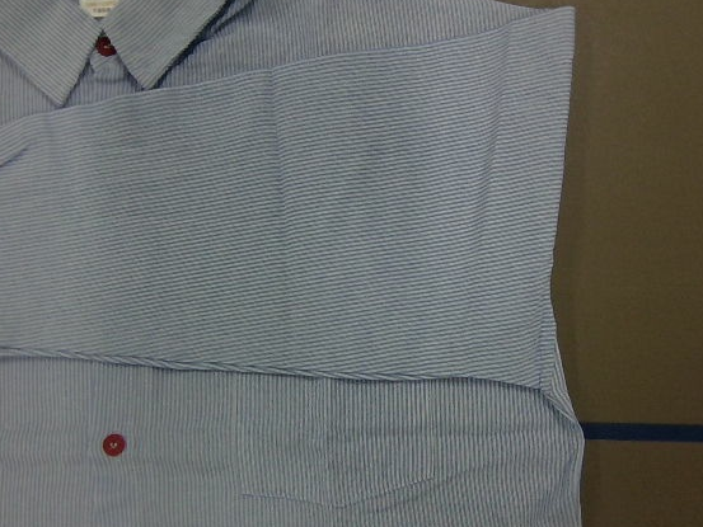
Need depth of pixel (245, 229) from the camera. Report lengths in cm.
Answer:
Around 35 cm.
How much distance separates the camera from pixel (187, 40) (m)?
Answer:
Around 0.36 m.
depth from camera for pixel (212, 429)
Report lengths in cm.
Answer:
Around 34 cm.
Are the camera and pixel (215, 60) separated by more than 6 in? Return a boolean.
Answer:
True
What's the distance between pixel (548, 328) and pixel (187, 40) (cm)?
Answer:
Around 27 cm.
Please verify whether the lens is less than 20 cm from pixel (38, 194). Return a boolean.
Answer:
False
